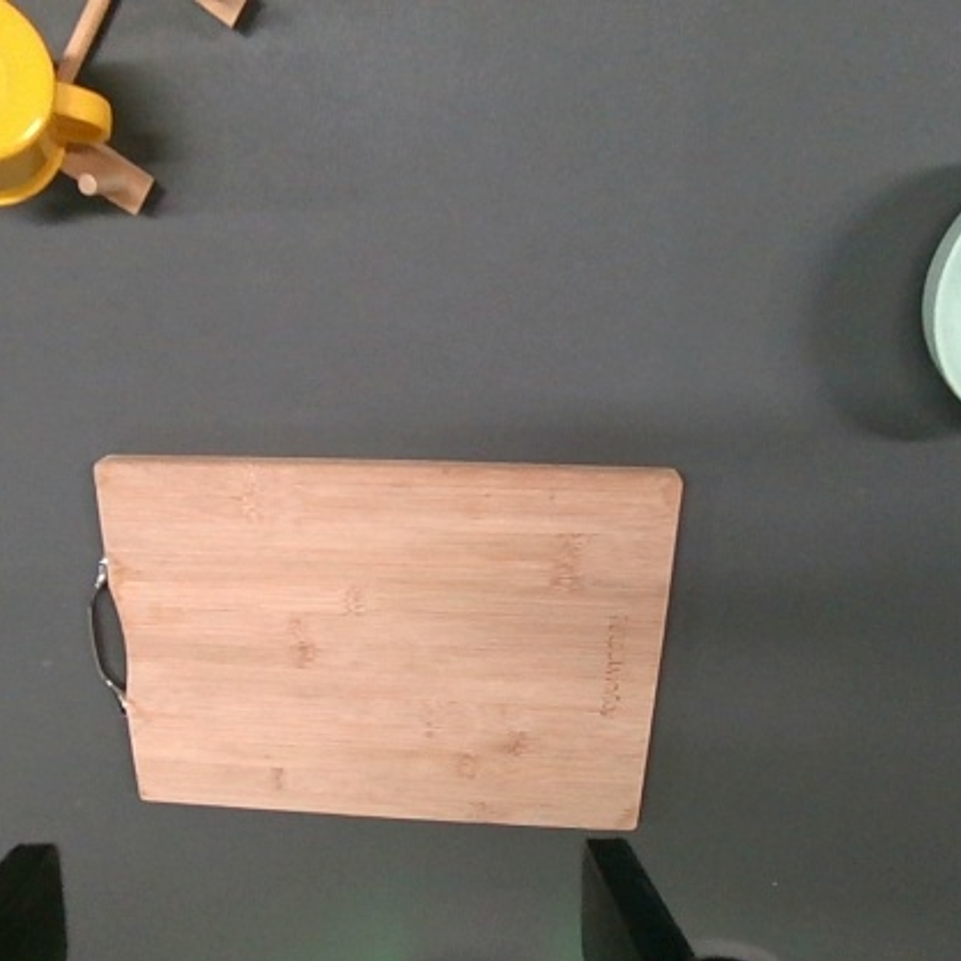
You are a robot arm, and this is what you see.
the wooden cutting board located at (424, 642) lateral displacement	right by 3.5 cm
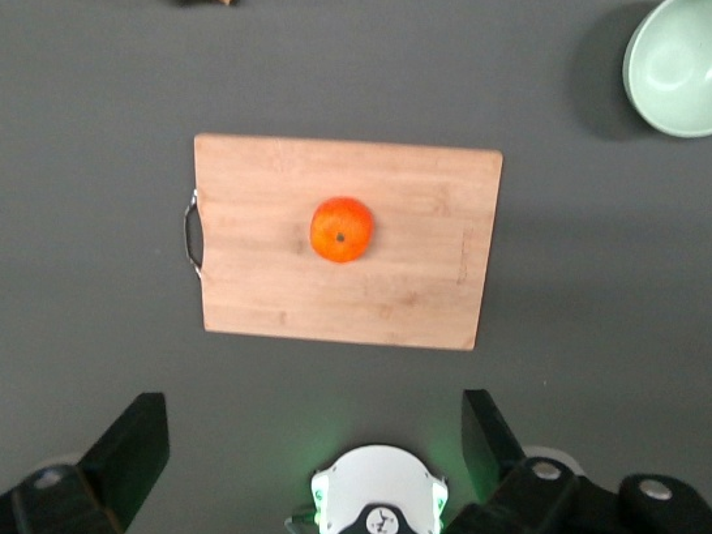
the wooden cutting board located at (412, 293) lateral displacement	right by 8.5 cm
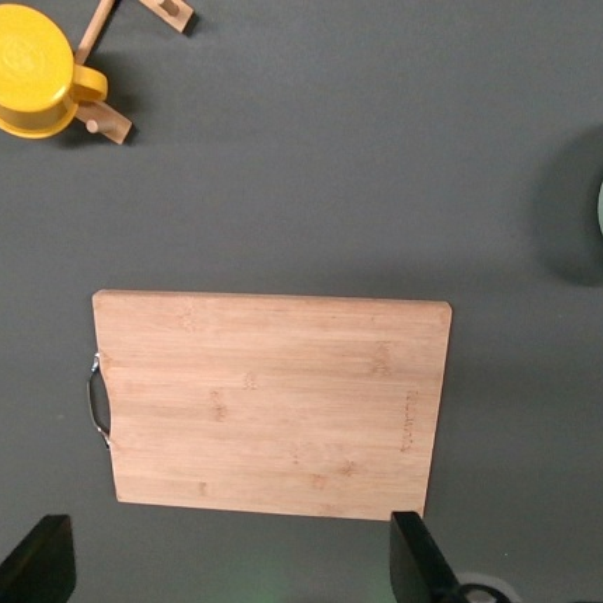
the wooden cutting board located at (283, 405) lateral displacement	right by 2.5 cm
